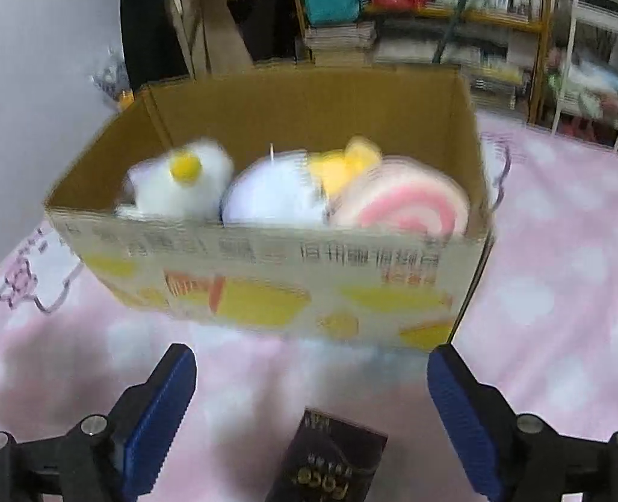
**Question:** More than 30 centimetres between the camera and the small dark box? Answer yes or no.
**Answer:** No

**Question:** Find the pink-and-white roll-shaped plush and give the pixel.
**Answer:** (401,208)

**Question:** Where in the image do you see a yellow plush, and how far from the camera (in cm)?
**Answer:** (350,160), 24 centimetres

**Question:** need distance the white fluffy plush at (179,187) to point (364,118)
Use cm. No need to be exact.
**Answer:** Around 14 centimetres

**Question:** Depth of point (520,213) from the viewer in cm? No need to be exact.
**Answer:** Around 27 centimetres

